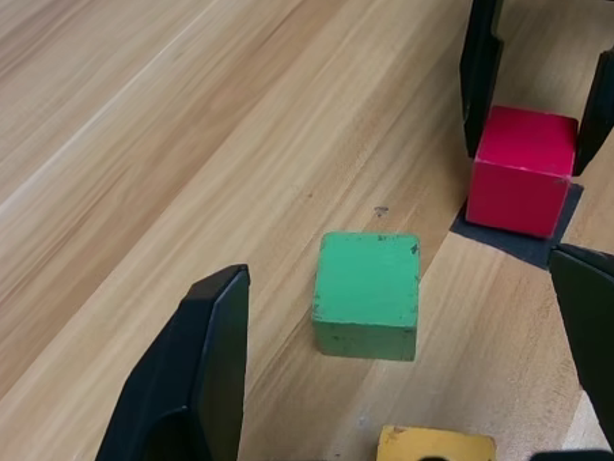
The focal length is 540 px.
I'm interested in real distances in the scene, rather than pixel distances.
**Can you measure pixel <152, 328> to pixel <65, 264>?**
My estimate is 6.3 cm.

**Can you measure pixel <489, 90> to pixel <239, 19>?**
My estimate is 19.2 cm.

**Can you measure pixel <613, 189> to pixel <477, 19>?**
My estimate is 10.9 cm.

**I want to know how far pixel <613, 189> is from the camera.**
That's 25.6 cm.

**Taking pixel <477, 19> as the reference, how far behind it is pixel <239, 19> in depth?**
Close to 13.6 cm.

